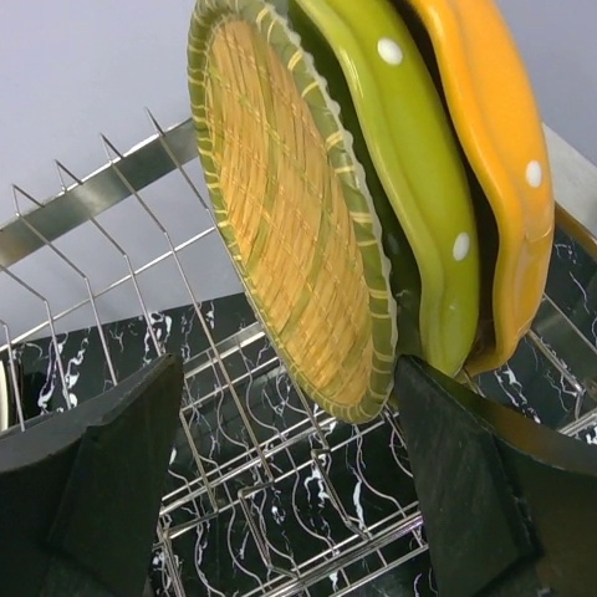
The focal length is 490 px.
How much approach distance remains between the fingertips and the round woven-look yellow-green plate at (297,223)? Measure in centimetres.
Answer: 8.4 cm along the approach axis.
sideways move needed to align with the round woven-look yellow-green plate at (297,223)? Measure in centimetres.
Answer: 0.4 cm right to line up with the round woven-look yellow-green plate at (297,223).
